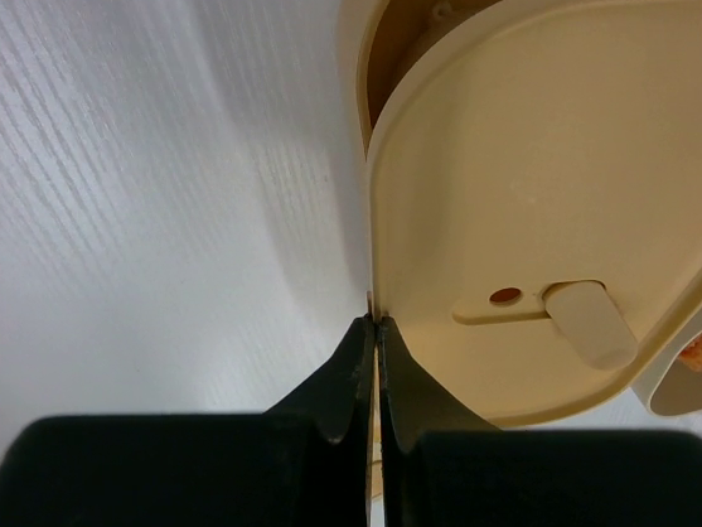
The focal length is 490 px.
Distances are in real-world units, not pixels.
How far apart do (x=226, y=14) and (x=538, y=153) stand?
9.6 cm

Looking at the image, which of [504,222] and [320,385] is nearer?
[320,385]

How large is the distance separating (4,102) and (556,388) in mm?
211

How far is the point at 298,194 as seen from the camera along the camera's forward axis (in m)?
0.185

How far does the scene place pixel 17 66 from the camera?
0.458 feet

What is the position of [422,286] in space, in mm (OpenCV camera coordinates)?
(21, 7, 141)

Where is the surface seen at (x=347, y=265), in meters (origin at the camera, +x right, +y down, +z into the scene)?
(-0.001, 0.001, 0.213)

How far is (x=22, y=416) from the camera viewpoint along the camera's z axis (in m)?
0.232

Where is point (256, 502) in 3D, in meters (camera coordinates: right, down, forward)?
(-0.006, 0.015, 0.031)

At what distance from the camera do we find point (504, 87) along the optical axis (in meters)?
0.095

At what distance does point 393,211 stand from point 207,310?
123mm

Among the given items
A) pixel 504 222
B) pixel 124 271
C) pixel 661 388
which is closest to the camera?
pixel 504 222

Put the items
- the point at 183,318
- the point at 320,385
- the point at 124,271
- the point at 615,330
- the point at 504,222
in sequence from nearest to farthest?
the point at 320,385 → the point at 504,222 → the point at 615,330 → the point at 124,271 → the point at 183,318

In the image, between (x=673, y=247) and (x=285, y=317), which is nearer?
(x=673, y=247)

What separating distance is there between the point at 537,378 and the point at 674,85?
0.120m

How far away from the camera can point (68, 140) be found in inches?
6.12

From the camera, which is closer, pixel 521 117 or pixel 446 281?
pixel 521 117

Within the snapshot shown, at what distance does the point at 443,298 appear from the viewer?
145 mm

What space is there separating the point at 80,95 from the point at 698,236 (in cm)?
18.3

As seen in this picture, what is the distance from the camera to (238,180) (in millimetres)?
176

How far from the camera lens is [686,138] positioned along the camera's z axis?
107mm

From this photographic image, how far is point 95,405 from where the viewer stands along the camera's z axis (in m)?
0.238

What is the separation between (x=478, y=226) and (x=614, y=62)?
1.87 inches
